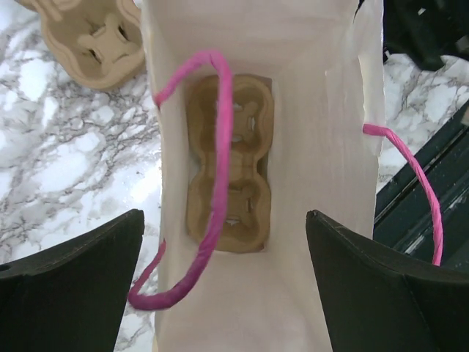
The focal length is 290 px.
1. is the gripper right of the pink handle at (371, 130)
Nope
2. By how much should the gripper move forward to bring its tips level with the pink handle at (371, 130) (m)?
0.033 metres
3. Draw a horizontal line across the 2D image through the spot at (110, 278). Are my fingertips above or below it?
Above
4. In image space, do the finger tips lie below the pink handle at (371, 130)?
Yep
